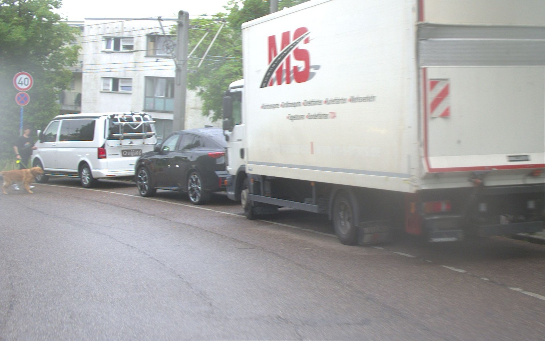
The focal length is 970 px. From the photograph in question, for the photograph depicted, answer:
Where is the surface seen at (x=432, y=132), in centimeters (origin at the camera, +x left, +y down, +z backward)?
(-179, -38, -1081)

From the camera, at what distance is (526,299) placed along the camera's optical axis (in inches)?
355

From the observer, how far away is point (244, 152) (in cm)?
1755

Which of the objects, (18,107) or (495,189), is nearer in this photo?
(495,189)

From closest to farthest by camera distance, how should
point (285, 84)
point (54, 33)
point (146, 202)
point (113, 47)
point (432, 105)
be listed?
point (432, 105) < point (285, 84) < point (146, 202) < point (54, 33) < point (113, 47)

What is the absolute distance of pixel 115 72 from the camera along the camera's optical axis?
65994 millimetres

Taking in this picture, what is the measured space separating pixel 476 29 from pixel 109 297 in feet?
16.5

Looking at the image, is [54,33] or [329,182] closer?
[329,182]

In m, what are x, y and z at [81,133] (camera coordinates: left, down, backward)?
(5.26, -0.94, -27.10)

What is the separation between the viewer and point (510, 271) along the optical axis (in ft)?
35.7

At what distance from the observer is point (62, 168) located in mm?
27323

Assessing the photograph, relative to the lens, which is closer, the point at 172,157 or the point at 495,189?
the point at 495,189

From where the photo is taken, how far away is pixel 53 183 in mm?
27272

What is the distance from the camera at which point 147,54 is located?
2539 inches

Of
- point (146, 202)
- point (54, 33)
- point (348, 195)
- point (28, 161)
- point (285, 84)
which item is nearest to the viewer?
point (348, 195)

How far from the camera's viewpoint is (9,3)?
30689mm

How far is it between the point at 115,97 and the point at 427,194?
56795 millimetres

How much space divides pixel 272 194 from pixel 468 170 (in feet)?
18.7

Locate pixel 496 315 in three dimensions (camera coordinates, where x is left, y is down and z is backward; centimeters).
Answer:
(-193, 126, -833)

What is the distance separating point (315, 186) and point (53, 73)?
1784 centimetres

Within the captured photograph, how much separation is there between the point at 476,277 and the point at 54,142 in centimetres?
1921

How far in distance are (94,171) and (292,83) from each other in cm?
1230

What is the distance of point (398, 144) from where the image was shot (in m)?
11.4
